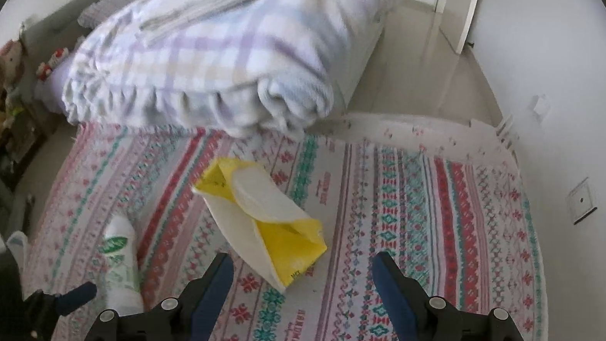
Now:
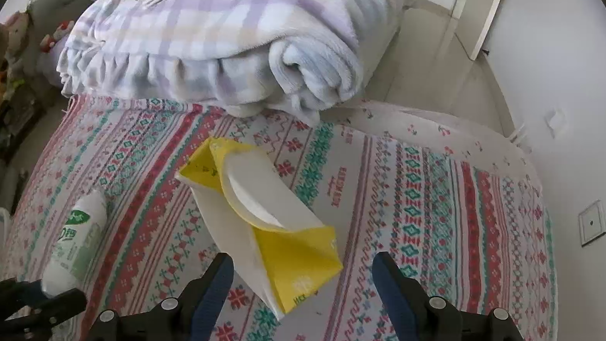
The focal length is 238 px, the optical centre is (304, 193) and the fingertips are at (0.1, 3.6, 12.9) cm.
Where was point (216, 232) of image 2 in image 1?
[228, 232]
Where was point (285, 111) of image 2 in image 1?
[276, 129]
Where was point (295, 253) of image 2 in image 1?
[289, 242]
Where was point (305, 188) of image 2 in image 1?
[297, 191]
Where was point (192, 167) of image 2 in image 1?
[206, 182]
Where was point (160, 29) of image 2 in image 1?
[163, 65]
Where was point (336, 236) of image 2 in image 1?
[323, 227]
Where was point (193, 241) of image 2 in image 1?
[209, 242]
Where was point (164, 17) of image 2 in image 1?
[165, 55]
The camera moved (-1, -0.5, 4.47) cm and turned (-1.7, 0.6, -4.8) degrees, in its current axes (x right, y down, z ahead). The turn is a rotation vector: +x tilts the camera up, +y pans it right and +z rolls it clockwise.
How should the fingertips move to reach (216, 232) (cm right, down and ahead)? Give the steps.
Match in image 1: (228, 232)
Lens distortion: small
Without the rotation = (228, 232) rotated by (1.7, -0.6, 4.8) degrees = (223, 218)
Disparity in y = 218 - 232 = -14 px
Pixels from centre = 218 - 193 = 25 px
Depth = (focal length * move down - pixels from centre * move ahead) / disparity = (238 * (-0.5) - 25 * 4.47) / (-14) = (-119 - 111.75) / (-14) = -230.75 / (-14) = 16.5 cm
Right of the camera: about -6.5 cm
Down from the camera: about 2.9 cm
Offset = (right, down, depth) - fingertips = (-6.5, 2.9, 16.5) - (0.1, 3.6, 12.9) = (-6.6, -0.7, 3.6) cm
Between the fingers? no
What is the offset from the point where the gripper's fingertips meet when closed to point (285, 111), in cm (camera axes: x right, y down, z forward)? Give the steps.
Match in image 1: (276, 129)
Lens distortion: small
Without the rotation = (276, 129) rotated by (1.7, -0.6, 4.8) degrees = (279, 119)
Disparity in y = 119 - 111 = 8 px, too small to triangulate
Depth: about 22.3 cm
Right of the camera: about -1.8 cm
Down from the camera: about -8.0 cm
Offset = (right, down, depth) - fingertips = (-1.8, -8.0, 22.3) - (0.1, 3.6, 12.9) = (-1.9, -11.6, 9.4) cm
Between the fingers? no
